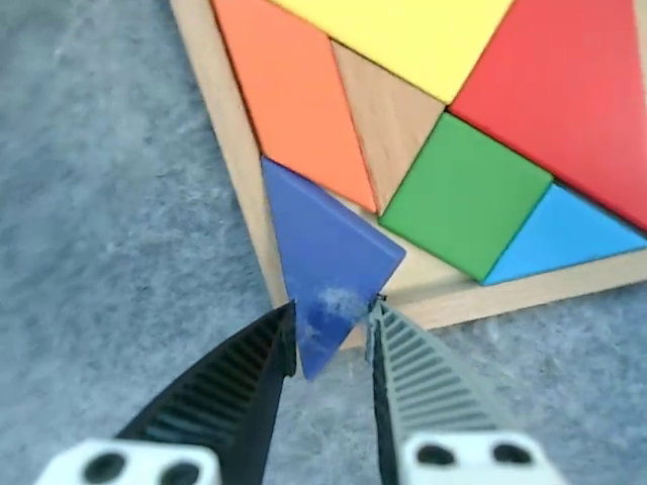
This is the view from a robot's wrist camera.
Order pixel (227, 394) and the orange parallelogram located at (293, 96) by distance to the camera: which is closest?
pixel (227, 394)

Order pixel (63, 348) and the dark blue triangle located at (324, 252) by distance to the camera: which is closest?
the dark blue triangle located at (324, 252)

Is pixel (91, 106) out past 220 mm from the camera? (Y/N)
N

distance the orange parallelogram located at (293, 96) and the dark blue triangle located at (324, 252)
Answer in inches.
~1.7 in

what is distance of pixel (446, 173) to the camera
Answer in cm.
~12.4 cm

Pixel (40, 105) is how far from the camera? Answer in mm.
~133 mm

